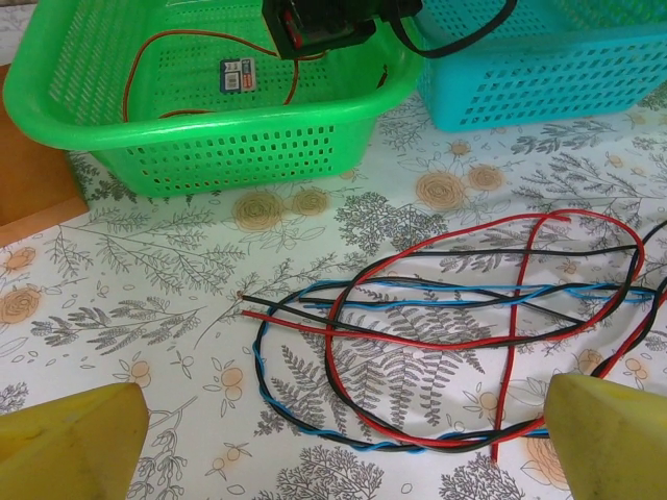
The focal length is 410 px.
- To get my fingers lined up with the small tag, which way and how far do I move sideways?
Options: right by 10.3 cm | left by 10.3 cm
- left by 10.3 cm
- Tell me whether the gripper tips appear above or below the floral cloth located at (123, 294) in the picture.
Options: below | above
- below
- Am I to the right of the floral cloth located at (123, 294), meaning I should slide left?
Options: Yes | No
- Yes
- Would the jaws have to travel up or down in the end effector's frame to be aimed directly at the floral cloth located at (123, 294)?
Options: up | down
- down
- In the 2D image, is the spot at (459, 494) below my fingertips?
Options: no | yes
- yes
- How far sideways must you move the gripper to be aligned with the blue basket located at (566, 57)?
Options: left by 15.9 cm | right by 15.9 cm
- right by 15.9 cm
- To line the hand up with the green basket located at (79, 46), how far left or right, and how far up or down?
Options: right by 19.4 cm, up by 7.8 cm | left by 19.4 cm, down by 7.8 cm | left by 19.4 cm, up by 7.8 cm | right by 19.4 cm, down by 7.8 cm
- left by 19.4 cm, up by 7.8 cm
